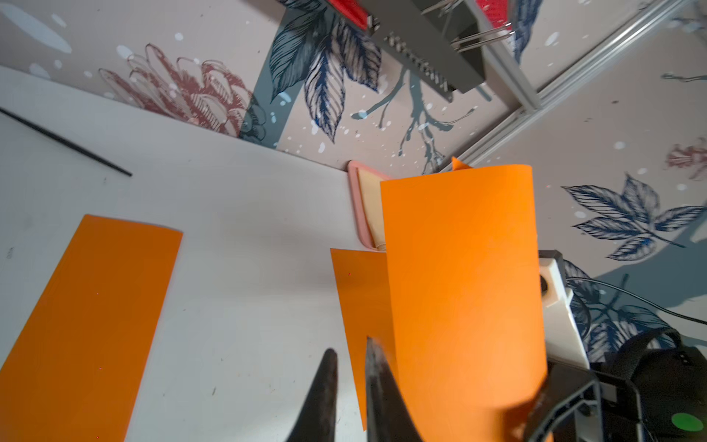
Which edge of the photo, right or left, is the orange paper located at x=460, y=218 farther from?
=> Left
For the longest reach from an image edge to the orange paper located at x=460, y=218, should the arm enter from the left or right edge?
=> Left
